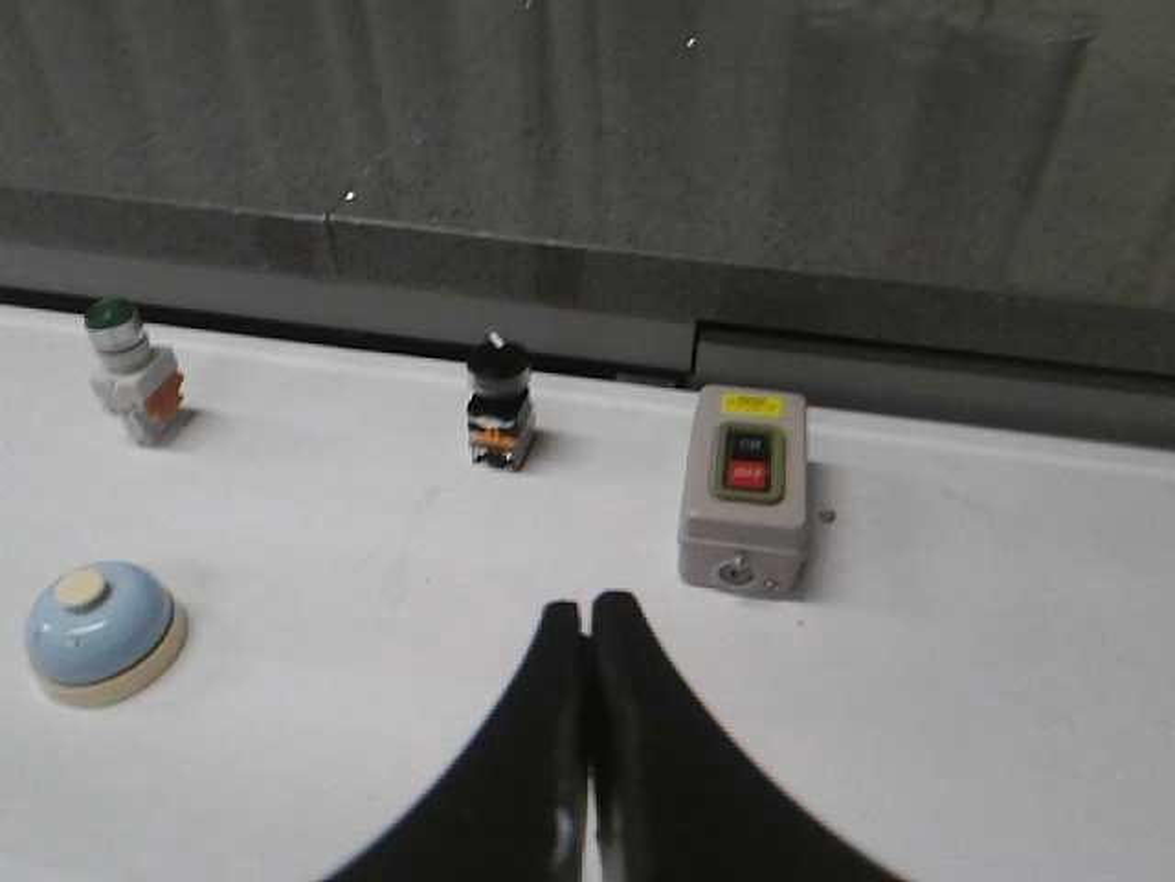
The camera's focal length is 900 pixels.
**Question:** Compared to 4 inches, is the grey control box wider? Return a boolean.
**Answer:** False

**Question:** Actual length of the grey control box, please. Give it in inches.
**Answer:** About 4.3 inches

